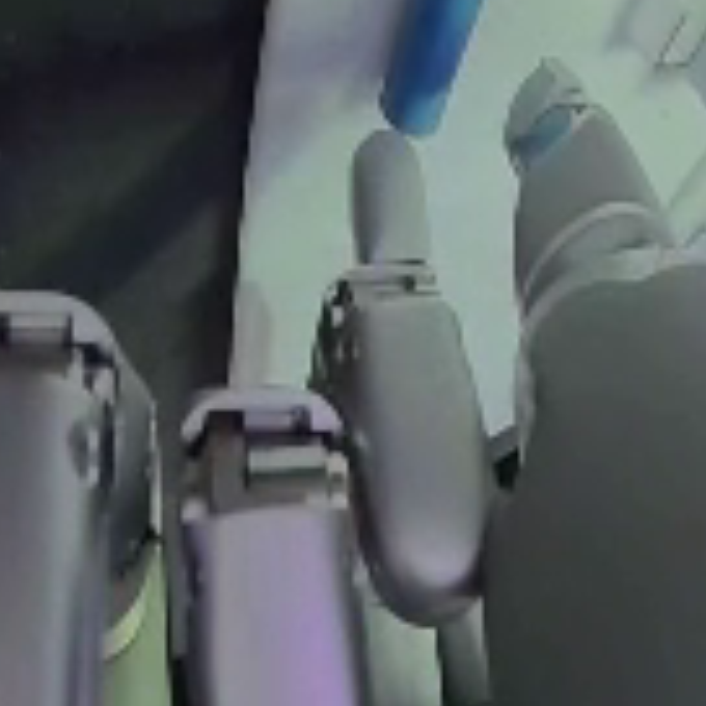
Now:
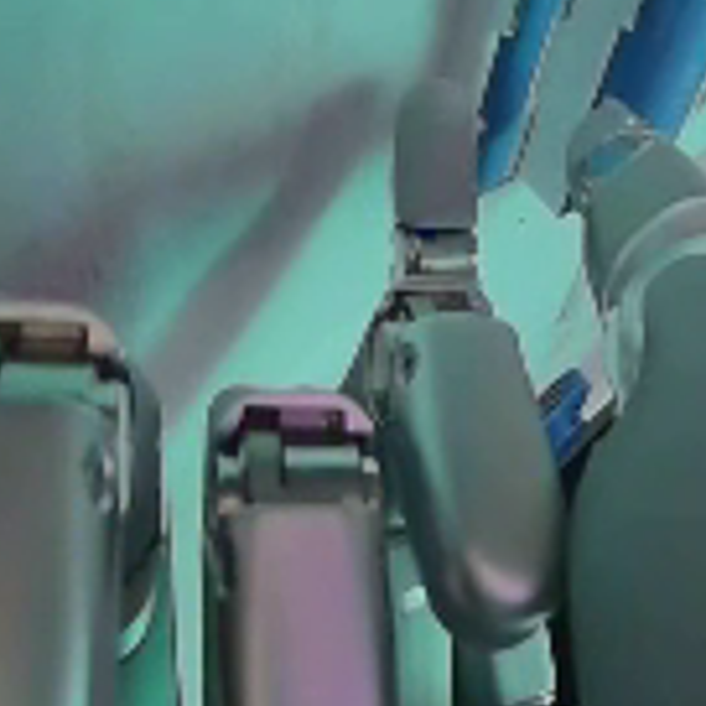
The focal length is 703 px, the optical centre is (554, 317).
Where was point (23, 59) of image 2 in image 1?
out of view
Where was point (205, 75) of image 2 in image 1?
out of view
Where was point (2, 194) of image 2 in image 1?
out of view
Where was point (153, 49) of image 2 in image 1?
out of view
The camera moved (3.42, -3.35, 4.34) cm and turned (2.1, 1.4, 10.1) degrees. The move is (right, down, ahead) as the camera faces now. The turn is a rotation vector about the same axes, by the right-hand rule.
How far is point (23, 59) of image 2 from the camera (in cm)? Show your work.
In image 1: out of view, so can't triangulate
Depth ≈ 7.2 cm
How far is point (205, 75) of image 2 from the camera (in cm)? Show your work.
In image 1: out of view, so can't triangulate
Depth ≈ 9.7 cm
